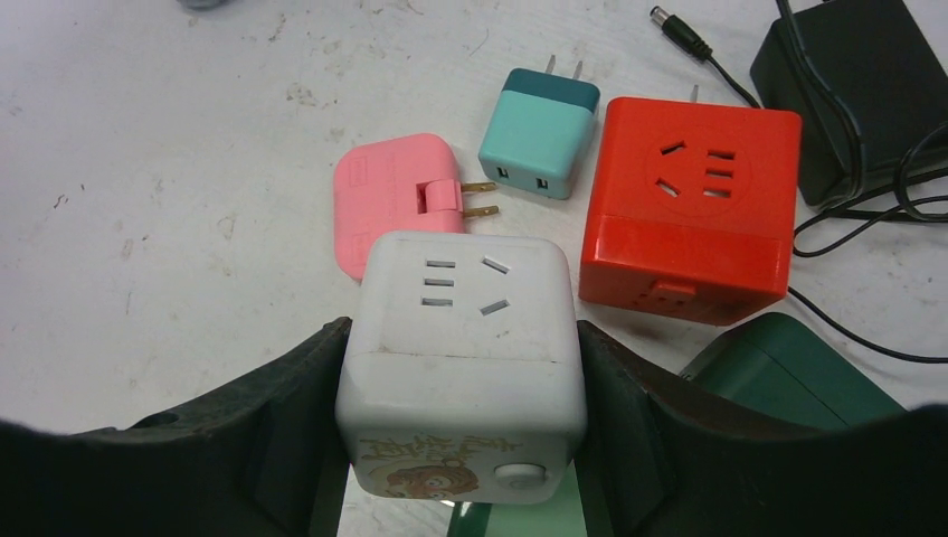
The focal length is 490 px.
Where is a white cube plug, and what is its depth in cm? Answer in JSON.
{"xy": [462, 396], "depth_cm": 10.3}
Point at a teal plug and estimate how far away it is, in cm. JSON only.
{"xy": [538, 137], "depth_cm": 19.7}
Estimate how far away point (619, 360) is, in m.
0.10
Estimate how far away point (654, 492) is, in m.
0.07
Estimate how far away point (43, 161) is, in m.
0.29
